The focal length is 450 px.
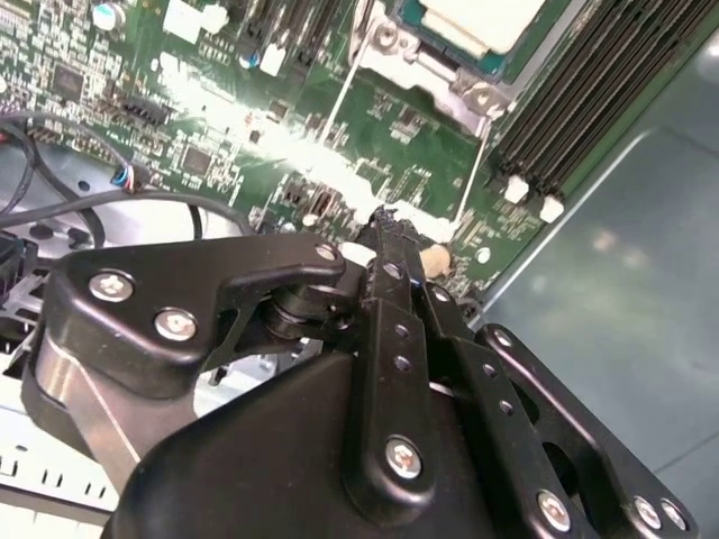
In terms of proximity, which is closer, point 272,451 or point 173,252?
point 272,451

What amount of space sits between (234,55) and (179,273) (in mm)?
132

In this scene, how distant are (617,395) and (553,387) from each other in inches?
8.40

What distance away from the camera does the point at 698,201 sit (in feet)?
0.54

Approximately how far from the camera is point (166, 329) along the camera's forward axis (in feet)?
0.22

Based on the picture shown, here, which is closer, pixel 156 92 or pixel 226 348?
pixel 226 348

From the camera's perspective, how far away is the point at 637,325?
0.785ft

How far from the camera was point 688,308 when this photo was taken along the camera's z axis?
22.8 centimetres

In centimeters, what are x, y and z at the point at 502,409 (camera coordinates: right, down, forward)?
(2.7, 2.7, 8.4)

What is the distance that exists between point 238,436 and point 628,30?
20.3 centimetres

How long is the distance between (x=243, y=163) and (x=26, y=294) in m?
0.12

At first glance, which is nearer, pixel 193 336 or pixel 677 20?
pixel 193 336

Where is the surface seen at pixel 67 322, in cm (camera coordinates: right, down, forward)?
(-4.2, 0.8, 6.4)

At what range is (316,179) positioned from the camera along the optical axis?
20.8 centimetres

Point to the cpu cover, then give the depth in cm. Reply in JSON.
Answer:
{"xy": [449, 76], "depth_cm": 17.7}

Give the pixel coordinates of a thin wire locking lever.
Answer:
[474, 168]

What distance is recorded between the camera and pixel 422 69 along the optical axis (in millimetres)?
176

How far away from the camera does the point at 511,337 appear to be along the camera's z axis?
0.12 m

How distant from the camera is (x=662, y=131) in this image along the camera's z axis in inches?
7.11
